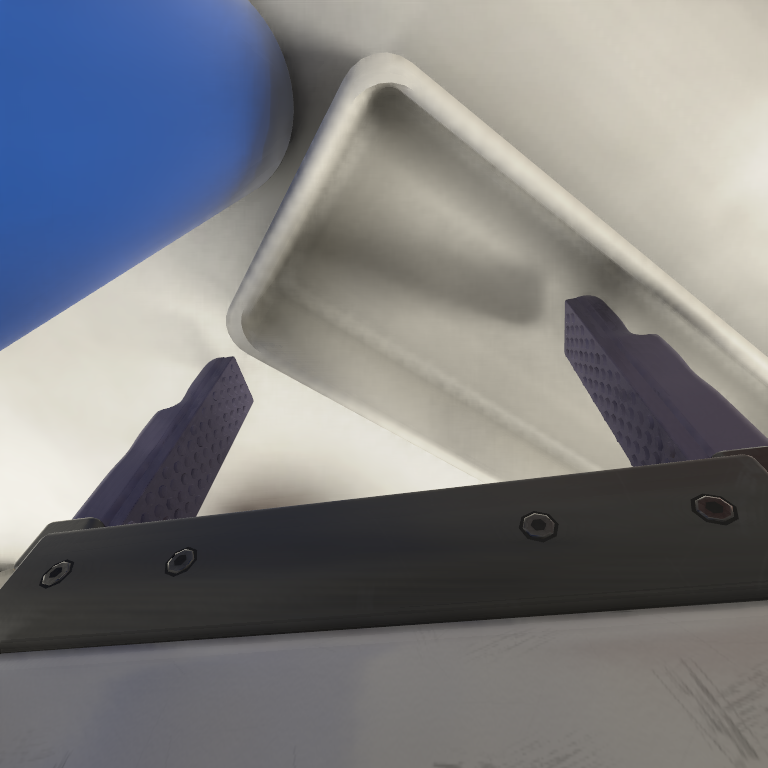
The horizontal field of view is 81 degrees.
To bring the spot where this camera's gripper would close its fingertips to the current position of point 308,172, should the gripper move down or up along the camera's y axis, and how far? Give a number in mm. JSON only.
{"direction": "up", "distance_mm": 36}

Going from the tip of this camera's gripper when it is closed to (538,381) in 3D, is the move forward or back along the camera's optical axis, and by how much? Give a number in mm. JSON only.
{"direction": "forward", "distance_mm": 19}

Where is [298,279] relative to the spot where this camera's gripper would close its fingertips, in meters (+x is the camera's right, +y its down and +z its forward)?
(-0.034, -0.026, 0.001)

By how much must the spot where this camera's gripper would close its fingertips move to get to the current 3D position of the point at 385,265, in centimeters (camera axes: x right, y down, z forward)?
(-0.4, -3.0, -0.3)

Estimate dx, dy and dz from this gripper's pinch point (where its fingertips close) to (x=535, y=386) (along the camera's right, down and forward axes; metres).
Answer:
(0.055, 0.011, 0.021)

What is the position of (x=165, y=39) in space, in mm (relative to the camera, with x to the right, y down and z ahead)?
(-30, -47, 61)

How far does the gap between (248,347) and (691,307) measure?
0.115 meters

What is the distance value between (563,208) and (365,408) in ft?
0.241

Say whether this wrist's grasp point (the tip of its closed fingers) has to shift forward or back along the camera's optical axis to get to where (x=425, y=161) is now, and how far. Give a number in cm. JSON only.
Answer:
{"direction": "back", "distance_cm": 2.1}

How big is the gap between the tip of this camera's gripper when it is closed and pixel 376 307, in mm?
19

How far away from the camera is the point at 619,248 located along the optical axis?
10.4 centimetres

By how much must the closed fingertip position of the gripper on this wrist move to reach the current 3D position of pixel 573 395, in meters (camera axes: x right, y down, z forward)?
(0.070, 0.015, 0.022)

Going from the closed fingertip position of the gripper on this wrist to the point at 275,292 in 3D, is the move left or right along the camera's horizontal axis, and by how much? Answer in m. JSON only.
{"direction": "left", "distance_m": 0.040}

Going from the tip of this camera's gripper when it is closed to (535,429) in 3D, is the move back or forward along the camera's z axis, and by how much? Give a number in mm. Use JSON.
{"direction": "forward", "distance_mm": 32}

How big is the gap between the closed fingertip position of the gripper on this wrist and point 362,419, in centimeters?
4.9

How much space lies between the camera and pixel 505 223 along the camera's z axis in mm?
140

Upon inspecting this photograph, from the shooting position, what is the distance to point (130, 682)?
0.165 ft

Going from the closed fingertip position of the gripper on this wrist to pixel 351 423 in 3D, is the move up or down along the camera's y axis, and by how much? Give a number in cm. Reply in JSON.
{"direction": "down", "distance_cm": 2.7}

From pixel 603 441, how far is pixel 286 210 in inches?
6.12

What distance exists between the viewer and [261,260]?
109 millimetres
